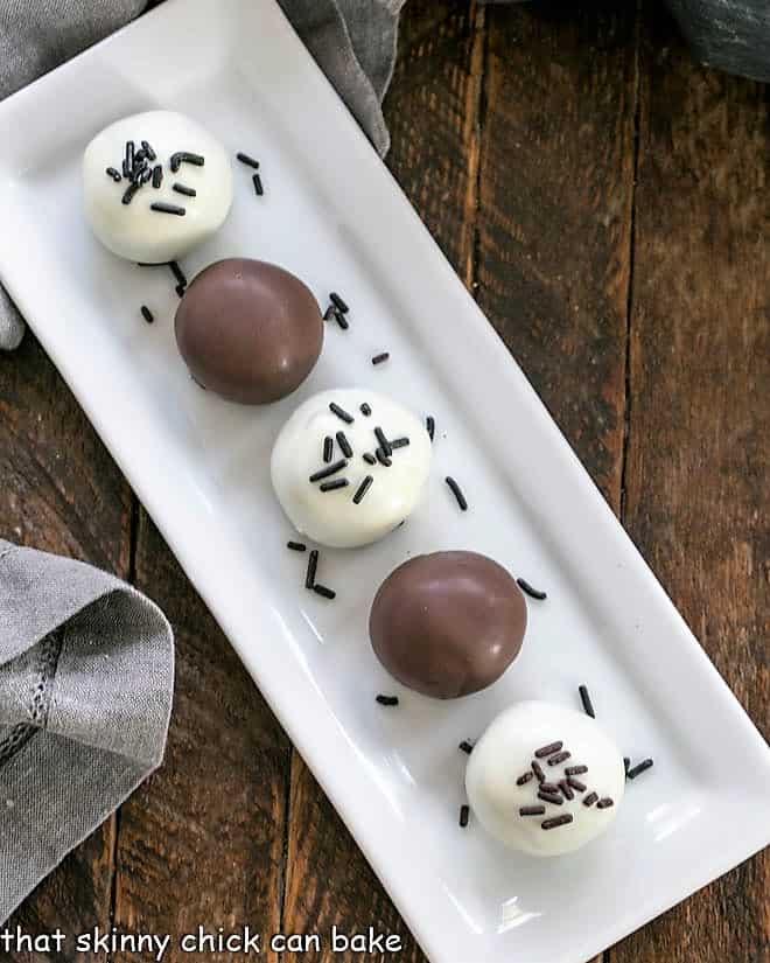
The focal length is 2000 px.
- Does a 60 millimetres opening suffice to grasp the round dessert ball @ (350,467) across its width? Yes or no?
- yes
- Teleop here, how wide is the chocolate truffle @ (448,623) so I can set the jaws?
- 36 millimetres
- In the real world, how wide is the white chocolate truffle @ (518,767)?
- 35 millimetres
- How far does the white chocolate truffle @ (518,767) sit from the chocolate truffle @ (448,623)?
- 36 millimetres
